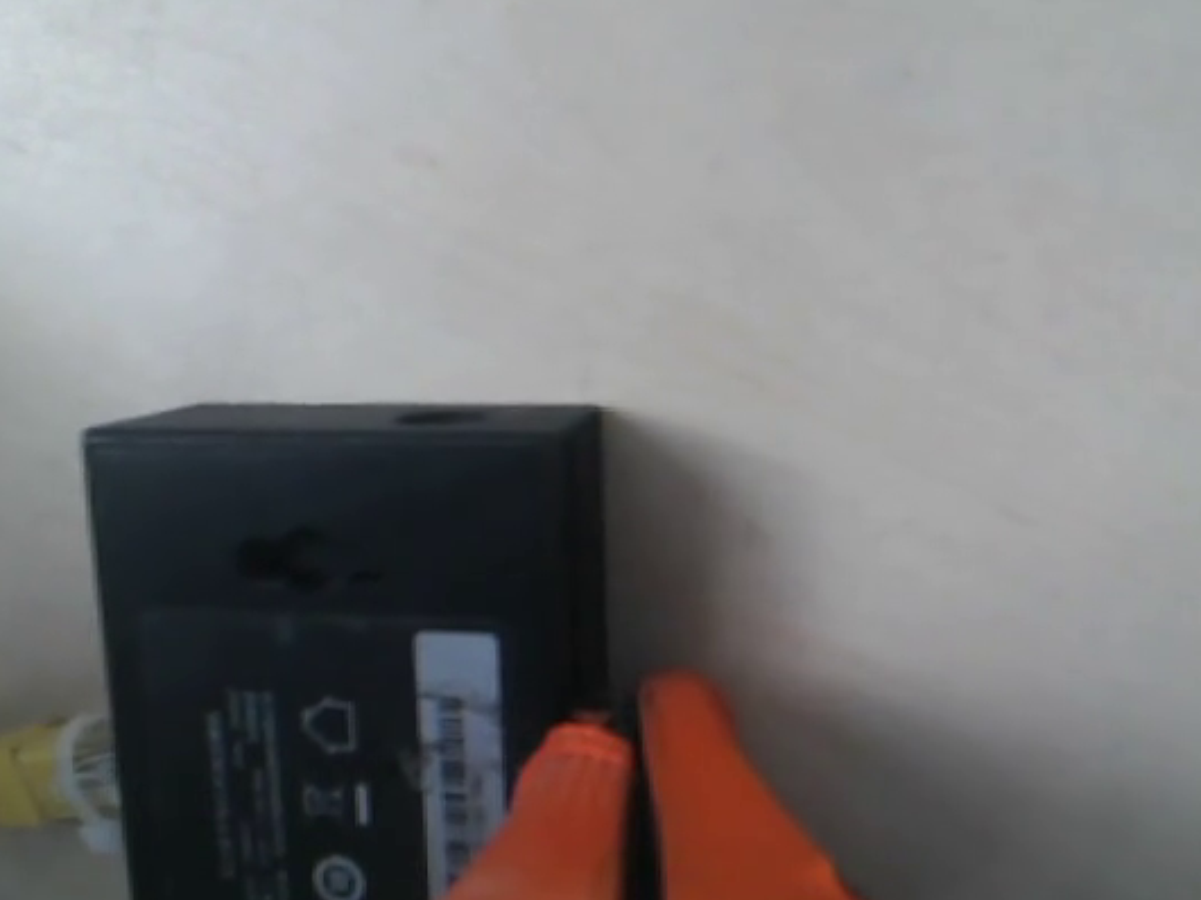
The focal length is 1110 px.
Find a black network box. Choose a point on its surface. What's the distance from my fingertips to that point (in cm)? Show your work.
Where the fingertips would meet: pixel (645, 785), depth ≈ 12.0 cm
Black network box: pixel (351, 598), depth ≈ 10.8 cm
Ahead = object depth − fingertip depth = 10.8 − 12.0 = -1.2 cm
Right of the fingertips ≈ -2.9 cm
Down from the fingertips ≈ -2.2 cm
Total distance = √(ahead² + right² + down²) = √((-1.2)² + (-2.9)² + (-2.2)²) = 3.8 cm
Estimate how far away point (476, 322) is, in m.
0.135
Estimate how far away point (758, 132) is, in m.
0.125
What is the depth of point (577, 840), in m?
0.085
